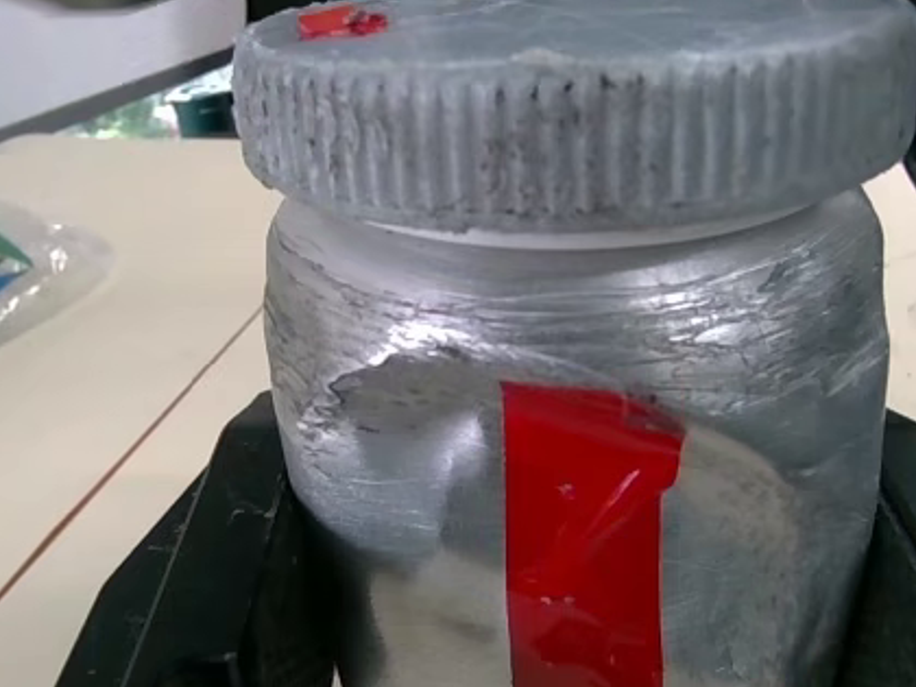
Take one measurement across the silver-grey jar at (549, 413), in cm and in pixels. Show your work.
True span ≈ 4.7 cm
Edge pixels: (275, 413), (884, 413)
Span in the image = 884 - 275 = 609 px
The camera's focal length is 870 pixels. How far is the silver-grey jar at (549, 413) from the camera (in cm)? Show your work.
Distance from the camera = focal length × true span / span in the image = 870 × 4.7 / 609 = 6.7 cm
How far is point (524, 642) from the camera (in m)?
0.063
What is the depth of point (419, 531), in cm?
6.2
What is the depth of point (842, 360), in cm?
6.0
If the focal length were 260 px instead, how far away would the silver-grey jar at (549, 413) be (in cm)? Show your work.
Distance from the camera = focal length × true span / span in the image = 260 × 4.7 / 609 = 2.0 cm
